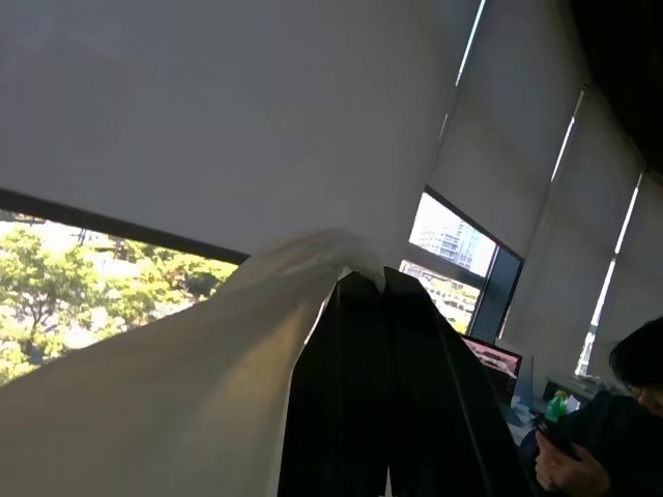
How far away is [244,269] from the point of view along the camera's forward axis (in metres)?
0.117

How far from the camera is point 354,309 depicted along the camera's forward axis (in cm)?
7.9

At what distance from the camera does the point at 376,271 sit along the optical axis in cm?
9.4

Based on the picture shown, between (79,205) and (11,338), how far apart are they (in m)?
0.293

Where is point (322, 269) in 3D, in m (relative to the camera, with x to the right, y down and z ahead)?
(-0.003, 0.004, 0.105)

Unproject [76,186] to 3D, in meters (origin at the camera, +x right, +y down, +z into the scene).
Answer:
(-0.427, -0.109, 0.673)

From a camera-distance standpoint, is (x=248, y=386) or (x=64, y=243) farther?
(x=64, y=243)

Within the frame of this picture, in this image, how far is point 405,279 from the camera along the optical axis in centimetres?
8.9

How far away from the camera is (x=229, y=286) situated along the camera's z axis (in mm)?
115

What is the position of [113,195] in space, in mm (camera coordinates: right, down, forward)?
(-388, -101, 719)

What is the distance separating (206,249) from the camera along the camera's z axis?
0.868 meters

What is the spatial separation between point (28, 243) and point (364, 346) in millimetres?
842

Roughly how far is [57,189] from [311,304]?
2.337ft

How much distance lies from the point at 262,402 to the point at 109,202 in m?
0.731

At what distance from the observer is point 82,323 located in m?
0.816

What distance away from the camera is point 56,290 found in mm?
769

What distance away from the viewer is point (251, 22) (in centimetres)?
80.4

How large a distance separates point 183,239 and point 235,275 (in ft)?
2.498

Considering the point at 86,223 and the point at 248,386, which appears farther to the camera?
the point at 86,223

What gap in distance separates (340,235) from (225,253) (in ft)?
2.739
